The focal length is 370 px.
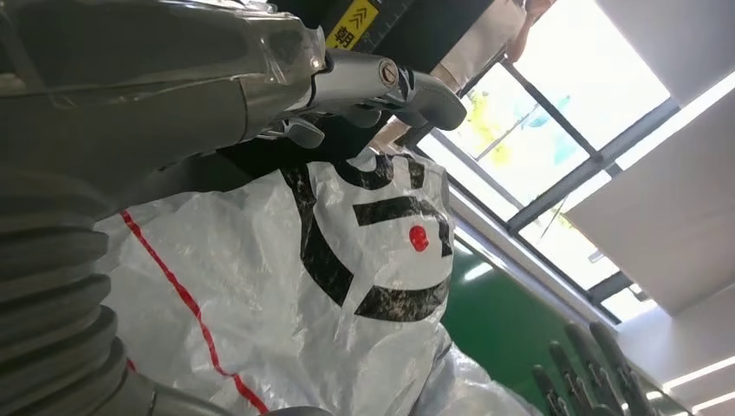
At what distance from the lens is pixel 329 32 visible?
32.6 centimetres

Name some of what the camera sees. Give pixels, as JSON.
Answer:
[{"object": "package", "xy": [329, 287]}]
